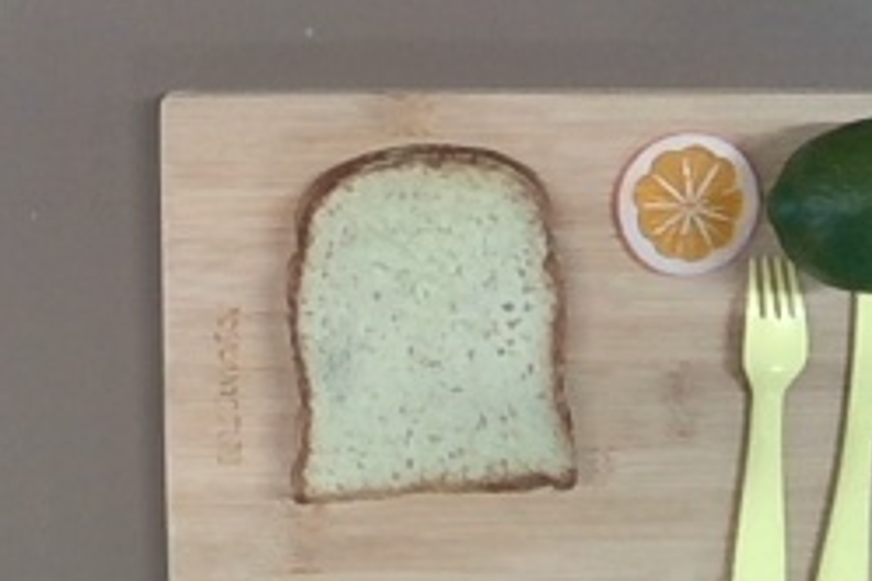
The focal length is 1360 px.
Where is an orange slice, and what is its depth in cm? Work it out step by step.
Pixel: (684, 204)
Endpoints: (686, 134), (686, 274)
Size in pixels = 274 - 134 = 140 px
True size: about 5.7 cm
Depth = focal length * true size / size in pixels = 1360 * 5.7 / 140 = 55.4 cm
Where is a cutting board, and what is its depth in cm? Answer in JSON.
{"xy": [436, 565], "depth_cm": 57.5}
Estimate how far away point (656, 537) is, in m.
0.573
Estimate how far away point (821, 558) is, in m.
0.569
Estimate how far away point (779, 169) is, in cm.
54.2
